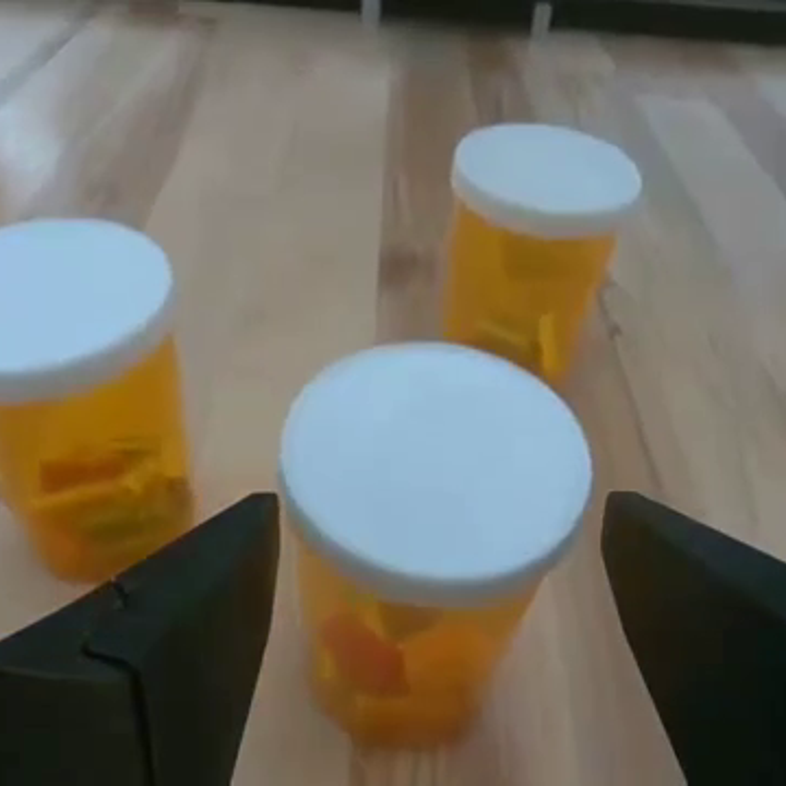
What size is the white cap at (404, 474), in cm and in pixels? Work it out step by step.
Real span ≈ 4.3 cm
Opposite edges: (280, 474), (590, 474)
Span in the image = 590 - 280 = 310 px
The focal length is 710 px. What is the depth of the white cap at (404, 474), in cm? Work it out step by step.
Distance = focal length · real span / span in the image = 710 · 4.3 / 310 = 9.8 cm
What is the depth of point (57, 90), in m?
0.341
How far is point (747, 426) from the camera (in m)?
0.204
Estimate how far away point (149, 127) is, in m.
0.318
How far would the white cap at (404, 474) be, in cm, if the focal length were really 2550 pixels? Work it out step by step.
Distance = focal length · real span / span in the image = 2550 · 4.3 / 310 = 35.4 cm
